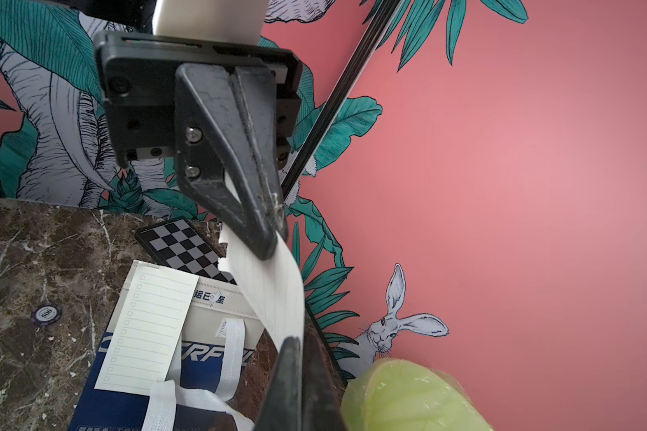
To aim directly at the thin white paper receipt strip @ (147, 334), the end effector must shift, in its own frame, down.
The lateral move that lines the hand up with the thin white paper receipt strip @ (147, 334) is 17.7 centimetres left.
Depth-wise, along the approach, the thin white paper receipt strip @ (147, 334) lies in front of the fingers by 15.7 centimetres.
